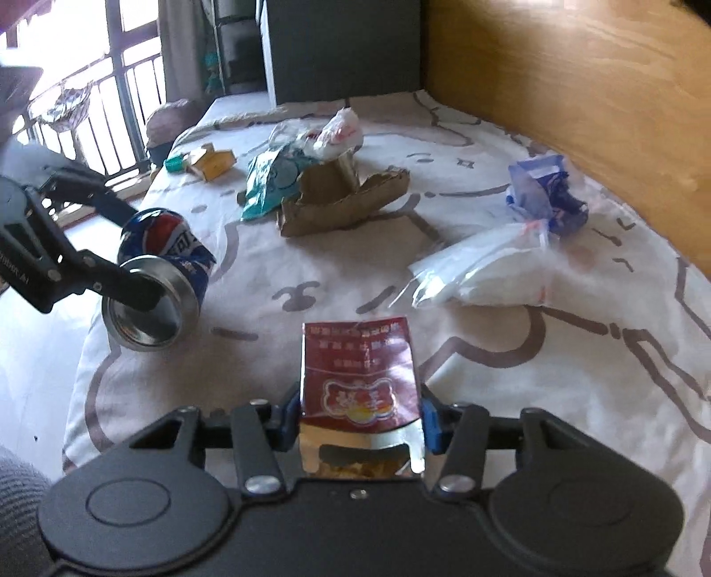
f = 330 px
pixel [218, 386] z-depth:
0.187 m.
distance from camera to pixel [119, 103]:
1.383 m.
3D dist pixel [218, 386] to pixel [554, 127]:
0.540 m.
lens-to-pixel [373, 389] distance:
0.125 m.
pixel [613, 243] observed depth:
0.274 m.
